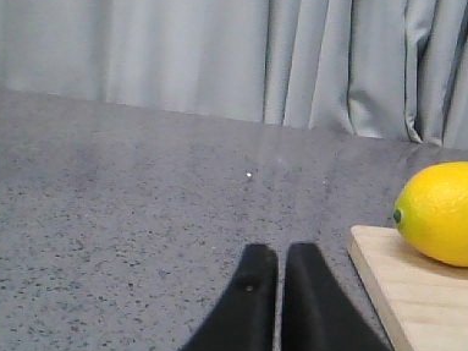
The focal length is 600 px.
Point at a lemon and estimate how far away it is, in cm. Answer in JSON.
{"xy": [460, 212], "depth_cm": 36.4}
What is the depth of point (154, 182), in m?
0.51
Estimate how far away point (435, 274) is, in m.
0.38
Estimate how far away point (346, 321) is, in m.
0.09
